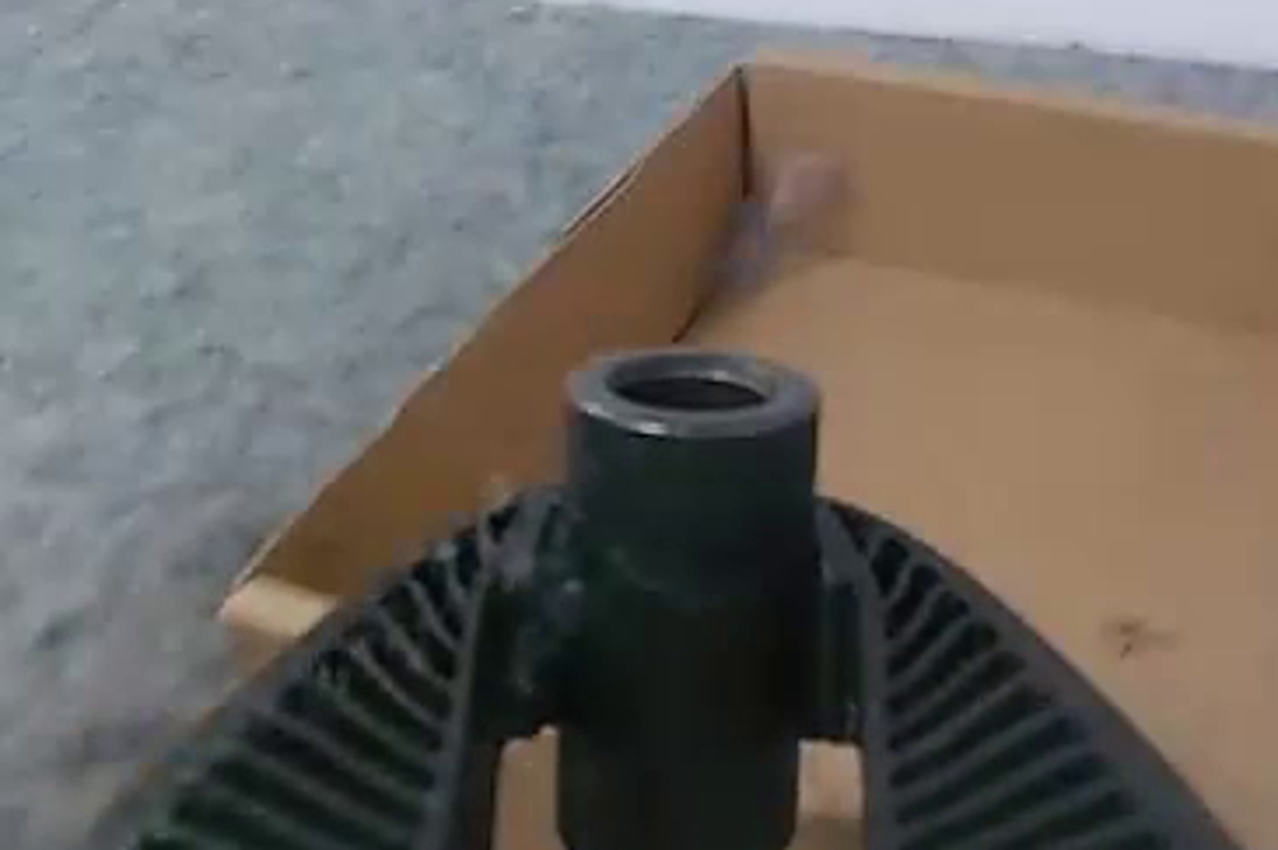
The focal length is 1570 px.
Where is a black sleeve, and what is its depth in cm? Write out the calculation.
Position in the image: (688, 592)
Edges: (554, 619), (817, 619)
Apparent size = 817 - 554 = 263 px
Actual size ≈ 1.9 cm
Depth = focal length × actual size / apparent size = 1570 × 1.9 / 263 = 11.3 cm
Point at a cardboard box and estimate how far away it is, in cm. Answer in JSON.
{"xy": [1178, 187], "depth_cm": 28.2}
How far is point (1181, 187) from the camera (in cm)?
28.2
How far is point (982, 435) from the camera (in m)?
0.274
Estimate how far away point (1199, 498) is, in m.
0.259
